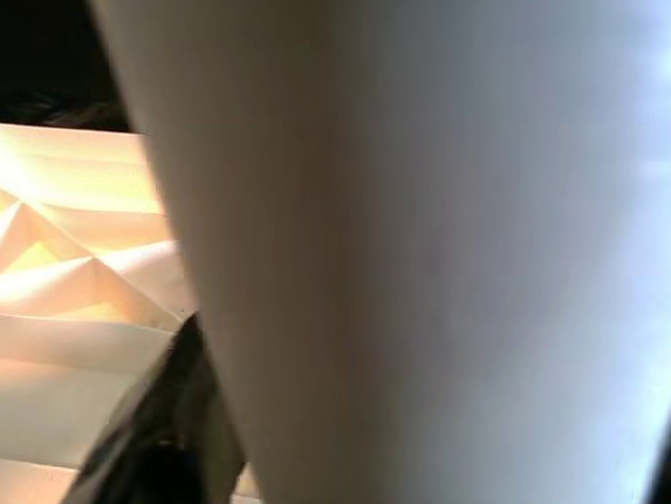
**What's the depth of the point at column 587, row 190 in this frame?**
approximately 5.1 cm

**how far between the point at column 323, row 53 and the point at column 549, row 176**
approximately 2.7 cm

**How far is the point at column 204, row 135 from the point at column 336, row 273?**
approximately 2.2 cm

**Judge whether the point at column 402, row 15 lies more than 1.9 cm away from the camera. True or false?**
true

**From the camera's point of view, is the point at column 549, row 176 more than 9.7 cm away? True or false?**
false

**How far off is the point at column 336, row 273 from whoever took this picture?**
approximately 5.4 cm

**i need the depth for the point at column 546, row 72**
approximately 4.7 cm

**How much is the distance from the point at column 546, row 72 to the point at column 402, row 15?**
approximately 1.6 cm

